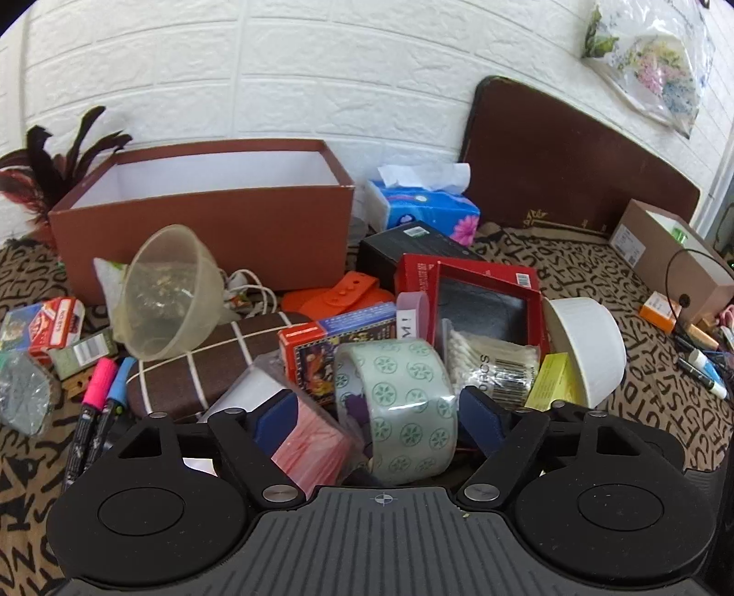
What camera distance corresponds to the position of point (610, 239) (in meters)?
0.603

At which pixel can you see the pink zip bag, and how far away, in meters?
[310,447], 0.175 meters

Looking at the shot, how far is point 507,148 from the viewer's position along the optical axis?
45.8 cm

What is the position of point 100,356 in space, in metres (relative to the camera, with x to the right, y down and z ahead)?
(-0.221, 0.035, 0.201)

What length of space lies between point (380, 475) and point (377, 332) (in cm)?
10.3

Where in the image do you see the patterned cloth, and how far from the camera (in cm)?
[642, 404], 29.6 cm

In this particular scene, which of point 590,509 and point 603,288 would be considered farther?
point 603,288

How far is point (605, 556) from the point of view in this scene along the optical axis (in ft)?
0.118

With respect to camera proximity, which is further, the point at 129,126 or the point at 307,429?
the point at 129,126

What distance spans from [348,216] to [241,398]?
0.177 m

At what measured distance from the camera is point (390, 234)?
36.0 cm

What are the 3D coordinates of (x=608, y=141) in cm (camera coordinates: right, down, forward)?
(42.5, -31.9, 48.0)

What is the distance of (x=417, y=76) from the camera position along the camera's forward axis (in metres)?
0.369

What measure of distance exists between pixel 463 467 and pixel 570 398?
9.6cm

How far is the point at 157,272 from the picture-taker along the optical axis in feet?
0.713

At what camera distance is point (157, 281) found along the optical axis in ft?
0.723

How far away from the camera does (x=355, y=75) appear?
35.0cm

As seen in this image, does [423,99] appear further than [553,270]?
No

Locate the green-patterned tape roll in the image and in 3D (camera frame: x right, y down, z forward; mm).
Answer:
[397, 408], at (8, 47, 161)

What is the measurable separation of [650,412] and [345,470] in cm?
34.5
